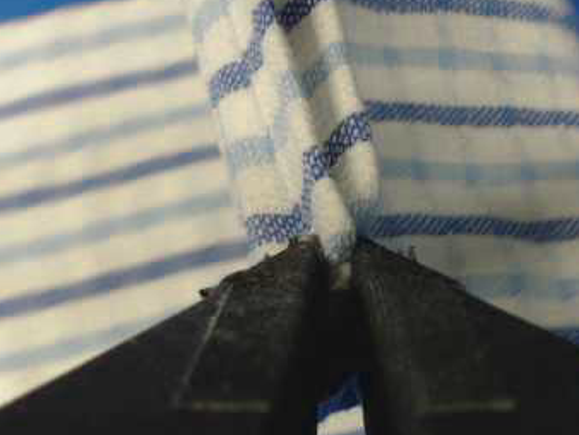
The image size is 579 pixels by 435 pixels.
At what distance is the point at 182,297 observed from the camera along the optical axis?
27.0 cm

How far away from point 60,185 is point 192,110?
3.8 cm

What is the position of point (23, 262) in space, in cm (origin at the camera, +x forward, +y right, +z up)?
(27.5, -6.5, -1.1)

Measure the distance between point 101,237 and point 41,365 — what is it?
0.03 metres

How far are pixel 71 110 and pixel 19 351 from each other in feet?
0.20

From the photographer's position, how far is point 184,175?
0.912 ft

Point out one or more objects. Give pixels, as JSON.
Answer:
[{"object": "towel", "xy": [346, 72]}]

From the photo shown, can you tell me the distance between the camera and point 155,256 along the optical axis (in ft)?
0.90

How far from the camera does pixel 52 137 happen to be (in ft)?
0.93

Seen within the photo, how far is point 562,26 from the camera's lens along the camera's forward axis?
0.27m

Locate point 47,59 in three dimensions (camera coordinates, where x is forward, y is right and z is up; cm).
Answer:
(28.8, -6.2, 4.1)

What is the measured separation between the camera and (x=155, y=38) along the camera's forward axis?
0.29 metres

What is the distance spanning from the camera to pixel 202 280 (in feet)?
0.89

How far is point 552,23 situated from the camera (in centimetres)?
27.1

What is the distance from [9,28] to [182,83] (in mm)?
49
